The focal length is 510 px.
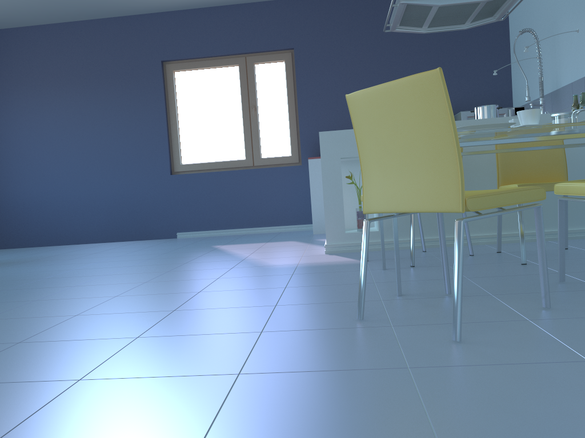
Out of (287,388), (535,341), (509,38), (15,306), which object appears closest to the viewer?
(287,388)

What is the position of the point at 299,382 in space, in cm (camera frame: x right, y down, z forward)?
(1, 36, 110)

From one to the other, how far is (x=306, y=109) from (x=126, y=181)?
217 centimetres

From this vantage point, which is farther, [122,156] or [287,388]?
[122,156]

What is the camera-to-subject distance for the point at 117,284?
264 cm

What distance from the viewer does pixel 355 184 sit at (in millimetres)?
3361

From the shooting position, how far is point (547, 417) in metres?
0.86

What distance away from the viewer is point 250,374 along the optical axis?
117cm

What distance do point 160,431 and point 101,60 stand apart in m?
5.53

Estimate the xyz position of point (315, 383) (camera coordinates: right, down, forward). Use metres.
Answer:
(0.05, 0.35, 1.09)

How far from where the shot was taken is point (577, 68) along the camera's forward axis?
12.6 ft

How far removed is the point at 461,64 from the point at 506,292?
13.4ft

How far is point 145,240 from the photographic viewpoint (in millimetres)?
5631

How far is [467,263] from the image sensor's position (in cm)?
253

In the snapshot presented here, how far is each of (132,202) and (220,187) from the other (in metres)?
1.02

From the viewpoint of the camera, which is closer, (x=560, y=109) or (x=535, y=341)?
(x=535, y=341)

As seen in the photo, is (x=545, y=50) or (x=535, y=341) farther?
(x=545, y=50)

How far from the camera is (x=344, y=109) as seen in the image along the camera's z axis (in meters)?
5.44

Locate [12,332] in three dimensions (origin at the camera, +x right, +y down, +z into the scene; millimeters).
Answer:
(-968, 392, 1749)

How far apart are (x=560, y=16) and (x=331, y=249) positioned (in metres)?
2.75

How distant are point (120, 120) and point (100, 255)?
78.9 inches

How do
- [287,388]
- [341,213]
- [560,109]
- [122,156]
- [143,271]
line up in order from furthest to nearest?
[122,156], [560,109], [341,213], [143,271], [287,388]

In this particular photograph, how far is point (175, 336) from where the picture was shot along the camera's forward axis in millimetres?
1543
